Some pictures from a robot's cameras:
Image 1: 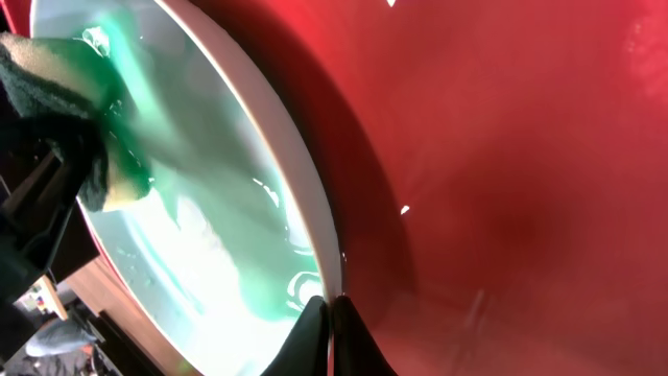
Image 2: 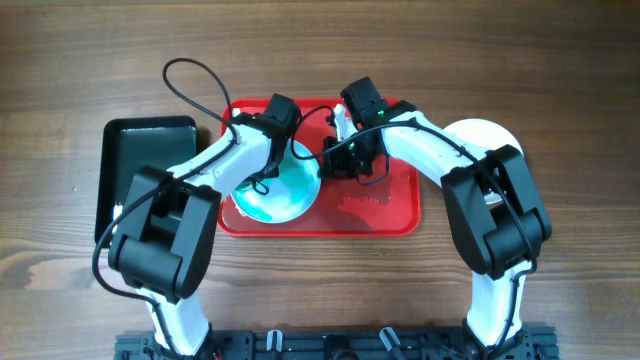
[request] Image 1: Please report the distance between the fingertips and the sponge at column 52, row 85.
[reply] That's about 14.0 cm.
